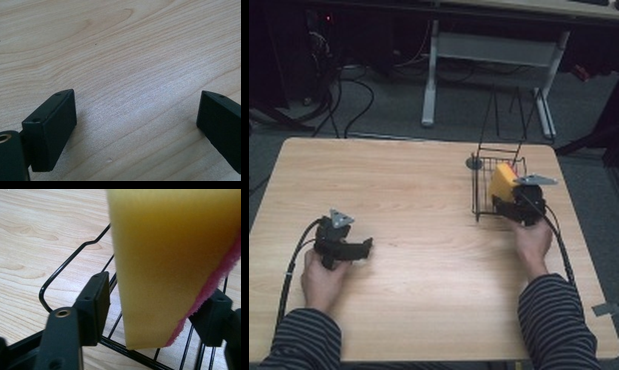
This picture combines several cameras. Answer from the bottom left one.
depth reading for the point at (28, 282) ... 19.9 cm
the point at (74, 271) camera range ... 20.1 cm
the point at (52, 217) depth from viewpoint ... 26.8 cm
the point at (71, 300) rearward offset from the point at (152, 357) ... 4.0 cm
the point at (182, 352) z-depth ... 13.8 cm
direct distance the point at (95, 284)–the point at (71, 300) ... 9.9 cm
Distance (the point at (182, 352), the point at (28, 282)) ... 18.2 cm
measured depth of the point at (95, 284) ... 9.0 cm
